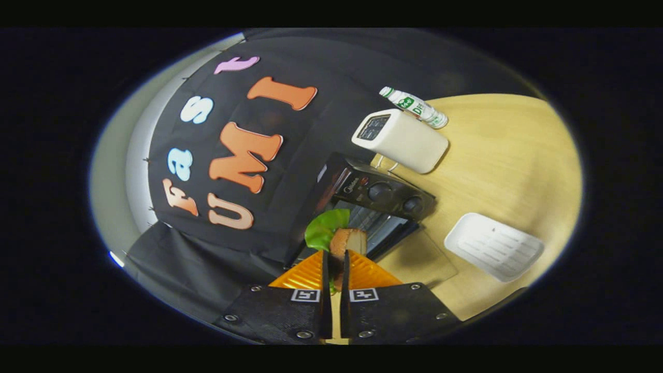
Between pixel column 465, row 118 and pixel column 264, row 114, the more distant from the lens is pixel column 264, row 114.
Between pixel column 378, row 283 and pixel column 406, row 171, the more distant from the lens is pixel column 406, row 171.
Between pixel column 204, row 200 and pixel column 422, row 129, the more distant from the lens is pixel column 204, row 200.
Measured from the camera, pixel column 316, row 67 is 46 cm away.
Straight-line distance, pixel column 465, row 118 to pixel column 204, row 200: 104 cm.
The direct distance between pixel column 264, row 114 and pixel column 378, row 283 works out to 67 cm.
